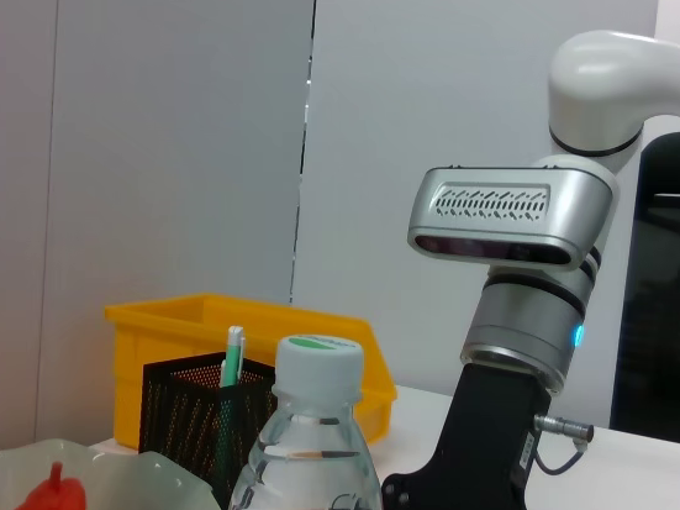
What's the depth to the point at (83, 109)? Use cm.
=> 63.9 cm
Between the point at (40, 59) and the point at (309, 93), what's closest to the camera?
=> The point at (40, 59)
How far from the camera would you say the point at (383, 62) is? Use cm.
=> 92.8 cm
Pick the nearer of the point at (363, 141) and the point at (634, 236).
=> The point at (363, 141)
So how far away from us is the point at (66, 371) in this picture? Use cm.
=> 65.0 cm
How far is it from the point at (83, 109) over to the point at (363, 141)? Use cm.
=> 39.3 cm
